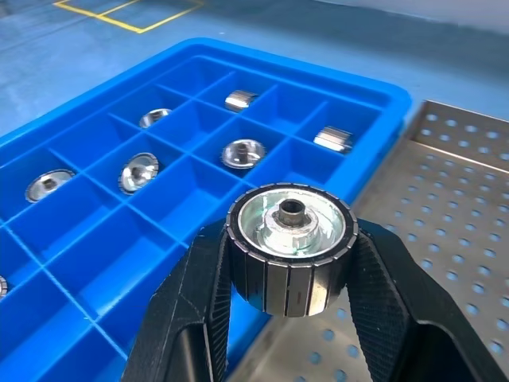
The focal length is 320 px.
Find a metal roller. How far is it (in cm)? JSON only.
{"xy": [292, 232], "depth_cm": 8.1}
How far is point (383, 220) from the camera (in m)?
0.25
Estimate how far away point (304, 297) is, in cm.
7.9
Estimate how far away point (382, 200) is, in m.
0.26
